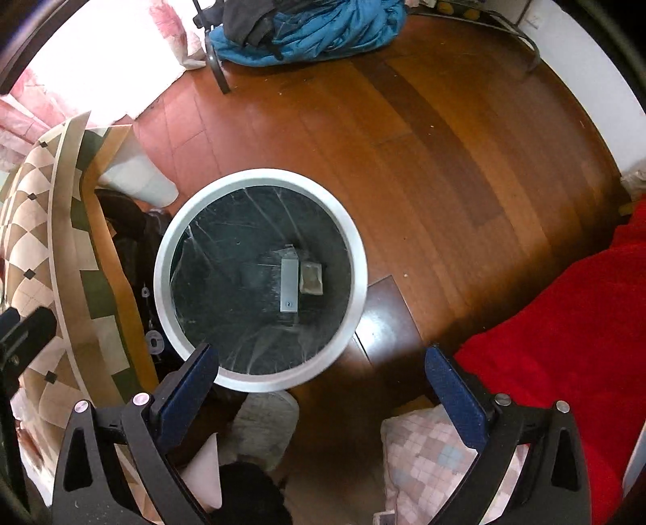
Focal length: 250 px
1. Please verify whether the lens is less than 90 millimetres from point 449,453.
No.
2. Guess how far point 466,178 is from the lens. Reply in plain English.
That's 504 millimetres.
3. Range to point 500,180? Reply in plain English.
497 millimetres.
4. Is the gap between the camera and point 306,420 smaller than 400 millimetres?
No.
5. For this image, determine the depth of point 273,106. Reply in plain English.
555 millimetres from the camera.
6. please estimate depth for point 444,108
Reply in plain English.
Looks like 523 millimetres.
